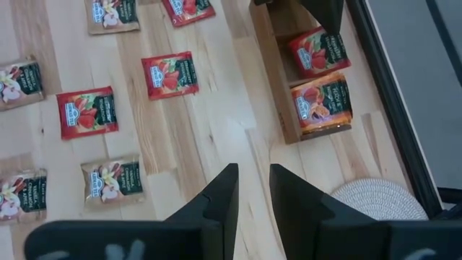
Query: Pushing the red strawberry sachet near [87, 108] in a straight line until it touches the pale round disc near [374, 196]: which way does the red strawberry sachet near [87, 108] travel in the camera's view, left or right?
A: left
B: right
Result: B
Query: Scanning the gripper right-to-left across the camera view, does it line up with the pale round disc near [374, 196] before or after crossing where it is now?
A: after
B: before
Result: B
